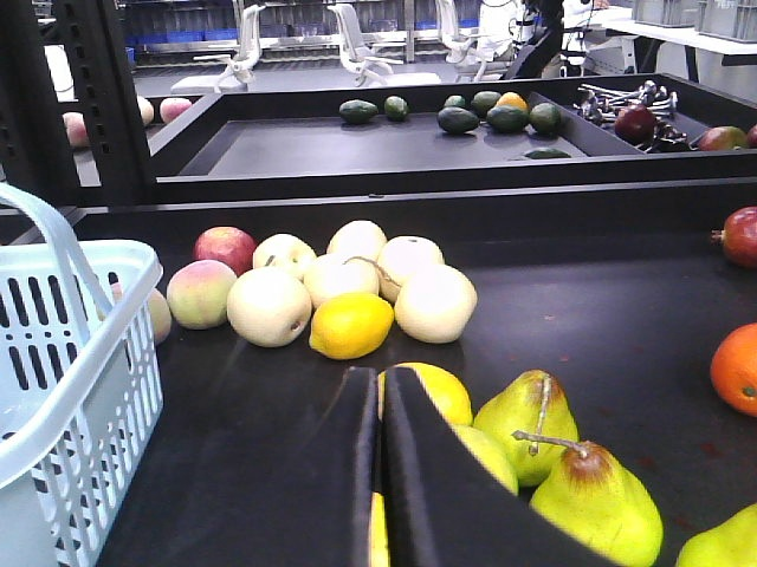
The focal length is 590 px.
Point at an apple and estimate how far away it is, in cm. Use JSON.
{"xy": [269, 301], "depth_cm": 58.7}
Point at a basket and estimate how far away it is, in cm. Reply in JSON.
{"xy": [79, 380], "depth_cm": 33.1}
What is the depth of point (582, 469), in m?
0.34
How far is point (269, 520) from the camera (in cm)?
6.7
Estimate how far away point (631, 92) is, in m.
1.56
